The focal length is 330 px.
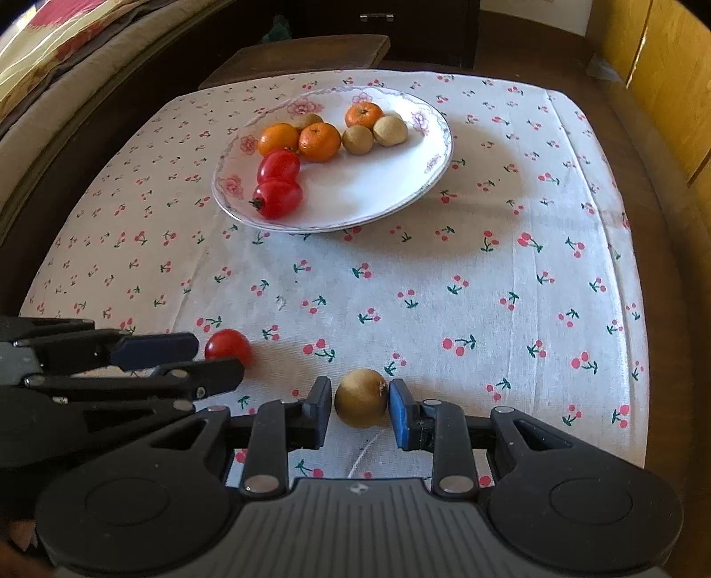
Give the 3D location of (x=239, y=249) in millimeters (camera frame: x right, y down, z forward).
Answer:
(-89, -45, 235)

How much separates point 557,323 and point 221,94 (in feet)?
1.58

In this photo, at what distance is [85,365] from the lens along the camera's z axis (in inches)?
4.89

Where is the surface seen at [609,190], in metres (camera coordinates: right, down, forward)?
(0.220, -0.104, 0.215)

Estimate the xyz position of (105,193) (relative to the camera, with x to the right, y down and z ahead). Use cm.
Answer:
(-30.6, -14.0, 29.7)

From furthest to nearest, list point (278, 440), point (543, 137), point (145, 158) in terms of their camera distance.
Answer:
point (145, 158), point (543, 137), point (278, 440)

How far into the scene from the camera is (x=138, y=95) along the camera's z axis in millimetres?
375

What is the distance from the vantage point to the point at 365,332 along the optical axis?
19.6cm

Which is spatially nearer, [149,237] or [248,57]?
[149,237]

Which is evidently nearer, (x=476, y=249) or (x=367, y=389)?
(x=367, y=389)

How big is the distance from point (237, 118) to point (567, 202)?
1.173ft

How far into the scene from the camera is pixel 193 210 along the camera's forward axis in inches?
10.29

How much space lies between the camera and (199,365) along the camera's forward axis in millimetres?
143

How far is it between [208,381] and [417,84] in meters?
0.36

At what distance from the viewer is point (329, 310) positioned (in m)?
0.20

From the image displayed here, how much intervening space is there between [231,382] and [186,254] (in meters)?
0.13

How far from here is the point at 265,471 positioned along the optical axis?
0.06 meters

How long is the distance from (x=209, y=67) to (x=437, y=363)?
734 mm

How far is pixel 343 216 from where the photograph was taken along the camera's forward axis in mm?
225

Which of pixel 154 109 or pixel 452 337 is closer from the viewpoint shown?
pixel 452 337

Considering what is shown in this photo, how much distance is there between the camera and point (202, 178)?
279mm

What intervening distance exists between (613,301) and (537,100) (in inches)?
10.09

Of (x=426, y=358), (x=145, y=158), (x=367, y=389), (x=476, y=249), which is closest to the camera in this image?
(x=367, y=389)
